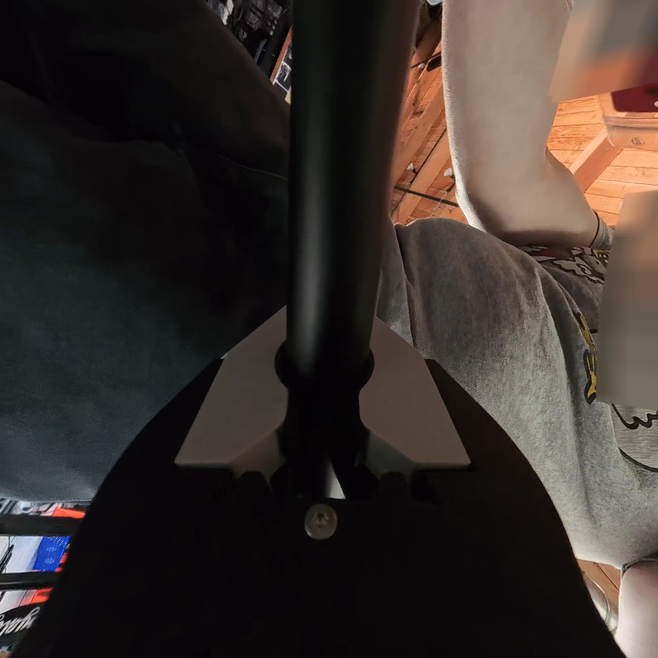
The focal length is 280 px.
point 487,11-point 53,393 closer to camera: point 53,393
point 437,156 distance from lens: 419.0 cm
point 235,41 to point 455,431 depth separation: 18.6 cm
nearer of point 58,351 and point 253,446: point 253,446
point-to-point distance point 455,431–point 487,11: 28.4 cm
